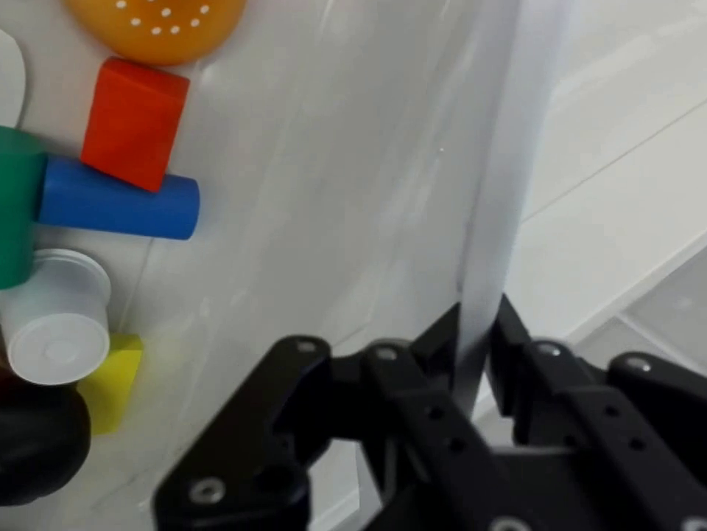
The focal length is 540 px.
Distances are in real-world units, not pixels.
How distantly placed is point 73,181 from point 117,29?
0.07 meters

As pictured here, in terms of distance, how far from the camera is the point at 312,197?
0.33 metres

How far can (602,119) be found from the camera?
1.428 feet

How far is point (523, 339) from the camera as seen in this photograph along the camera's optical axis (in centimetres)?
13.3

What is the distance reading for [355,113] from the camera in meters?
0.31

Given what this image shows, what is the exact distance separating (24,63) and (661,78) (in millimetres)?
458

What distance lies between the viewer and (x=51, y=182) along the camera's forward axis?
236 mm

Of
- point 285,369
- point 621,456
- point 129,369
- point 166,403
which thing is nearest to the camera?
point 621,456

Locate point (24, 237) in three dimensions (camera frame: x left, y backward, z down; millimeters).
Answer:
(144, -242, -12)

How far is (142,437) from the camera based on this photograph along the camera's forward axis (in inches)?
14.20

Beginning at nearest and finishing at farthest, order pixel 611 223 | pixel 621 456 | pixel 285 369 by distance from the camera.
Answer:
pixel 621 456
pixel 285 369
pixel 611 223

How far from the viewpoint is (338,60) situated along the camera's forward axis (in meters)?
0.28

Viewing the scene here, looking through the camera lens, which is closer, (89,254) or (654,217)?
(89,254)

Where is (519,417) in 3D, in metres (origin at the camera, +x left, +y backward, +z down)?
(-0.040, -0.128, 0.036)

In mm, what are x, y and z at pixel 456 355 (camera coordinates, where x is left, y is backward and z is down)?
(-24, -124, 21)

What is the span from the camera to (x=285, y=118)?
28.7 cm

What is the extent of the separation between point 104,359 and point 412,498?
0.26m

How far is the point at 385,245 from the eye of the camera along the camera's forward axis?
37.9cm

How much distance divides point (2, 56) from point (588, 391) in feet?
0.79

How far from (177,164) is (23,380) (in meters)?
0.14

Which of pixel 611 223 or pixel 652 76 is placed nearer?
pixel 652 76

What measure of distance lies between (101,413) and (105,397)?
0.043 feet

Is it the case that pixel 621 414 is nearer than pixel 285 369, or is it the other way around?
pixel 621 414
